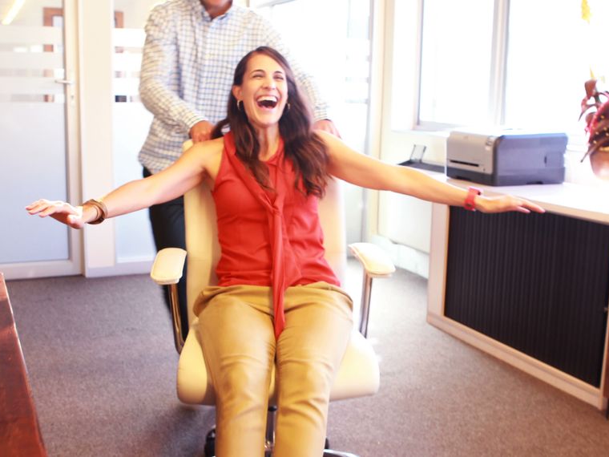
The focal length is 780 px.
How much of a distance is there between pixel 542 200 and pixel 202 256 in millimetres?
1441

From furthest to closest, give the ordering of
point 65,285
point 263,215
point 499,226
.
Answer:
point 65,285 → point 499,226 → point 263,215

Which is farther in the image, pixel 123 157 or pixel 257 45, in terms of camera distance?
pixel 123 157

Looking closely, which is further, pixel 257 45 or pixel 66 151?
pixel 66 151

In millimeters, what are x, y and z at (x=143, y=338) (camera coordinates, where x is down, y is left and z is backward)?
(498, 726, -3494)

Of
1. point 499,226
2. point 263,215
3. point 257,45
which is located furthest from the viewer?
point 499,226

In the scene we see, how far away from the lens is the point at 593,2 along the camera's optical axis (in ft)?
11.4

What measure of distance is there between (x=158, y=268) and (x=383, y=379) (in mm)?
1364

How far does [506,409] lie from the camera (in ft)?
9.11

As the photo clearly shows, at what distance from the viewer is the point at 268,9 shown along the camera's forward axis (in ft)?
17.0

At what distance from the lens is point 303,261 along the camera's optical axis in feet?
6.82

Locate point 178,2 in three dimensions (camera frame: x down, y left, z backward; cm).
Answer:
(-75, 42, -257)

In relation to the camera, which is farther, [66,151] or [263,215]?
[66,151]

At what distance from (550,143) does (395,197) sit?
5.13ft

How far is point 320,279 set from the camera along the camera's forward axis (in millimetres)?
2075

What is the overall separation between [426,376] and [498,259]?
0.60 metres

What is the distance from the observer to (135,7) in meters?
4.46

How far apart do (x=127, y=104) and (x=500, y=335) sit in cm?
253

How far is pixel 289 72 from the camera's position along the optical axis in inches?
85.5

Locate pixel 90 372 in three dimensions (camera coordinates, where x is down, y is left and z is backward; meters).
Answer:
(0.57, 0.86, -3.09)

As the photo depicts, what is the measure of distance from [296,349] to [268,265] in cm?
32

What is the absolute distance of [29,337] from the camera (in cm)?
349

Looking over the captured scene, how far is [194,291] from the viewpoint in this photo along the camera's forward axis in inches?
85.9
